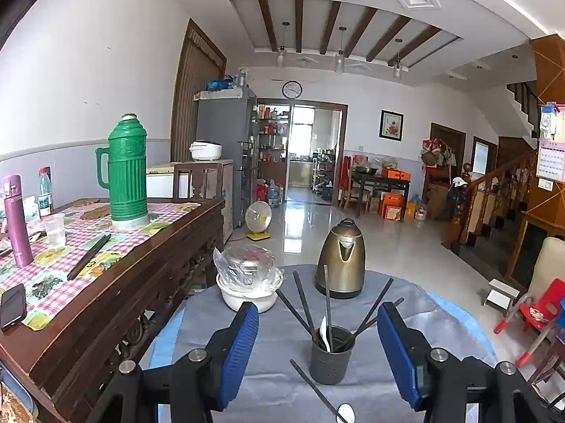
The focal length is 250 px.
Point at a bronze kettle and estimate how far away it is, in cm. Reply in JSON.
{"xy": [343, 259], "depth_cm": 70.1}
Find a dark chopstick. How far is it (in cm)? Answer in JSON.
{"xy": [326, 401], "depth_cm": 38.7}
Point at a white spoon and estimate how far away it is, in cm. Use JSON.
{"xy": [323, 333], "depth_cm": 44.4}
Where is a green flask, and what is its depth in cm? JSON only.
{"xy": [126, 168], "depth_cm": 49.7}
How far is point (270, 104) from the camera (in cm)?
404.3
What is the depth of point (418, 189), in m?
4.724
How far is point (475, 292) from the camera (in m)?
1.982
